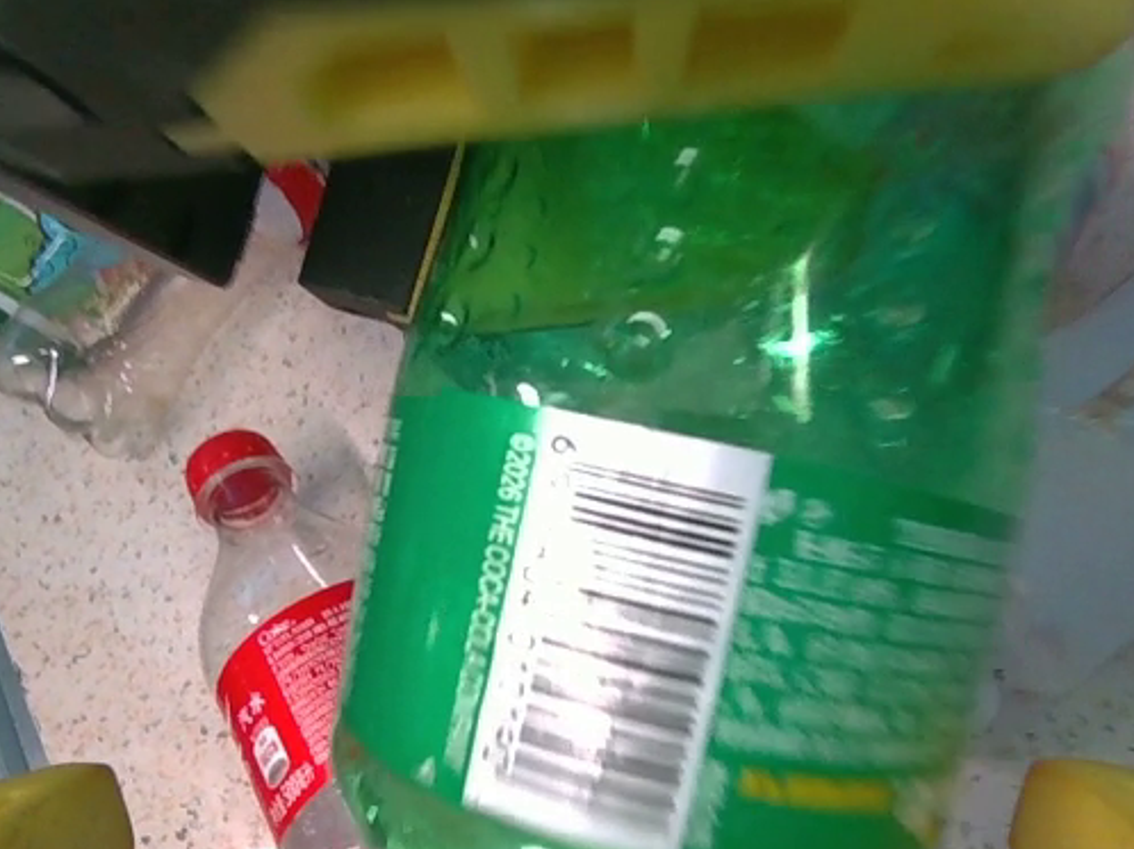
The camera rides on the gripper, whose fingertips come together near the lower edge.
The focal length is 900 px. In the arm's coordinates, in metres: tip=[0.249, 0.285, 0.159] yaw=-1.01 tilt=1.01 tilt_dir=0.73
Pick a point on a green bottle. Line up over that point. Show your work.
Green bottle: at (711, 515)
Where the gripper would land: (567, 808)
Error right in the picture ≈ 0.020 m
Error up in the picture ≈ 0.012 m
Picture right, in the arm's axes = (cos(yaw), sin(yaw)) = (cos(-1.01), sin(-1.01)) = (0.532, -0.847)
Picture up, in the arm's axes = (-sin(yaw), cos(yaw)) = (0.847, 0.532)
Move = error right · picture right + error up · picture up = 0.020 · (0.532, -0.847) + 0.012 · (0.847, 0.532) = (0.021, -0.011) m
Target = tip + move = (0.249, 0.285) + (0.021, -0.011) = (0.270, 0.274) m
Distance to move = √(0.021² + (-0.011)²) = 0.024 m
Lined up before moving (within 0.02 m)? 0.024 ≥ 0.02, so no
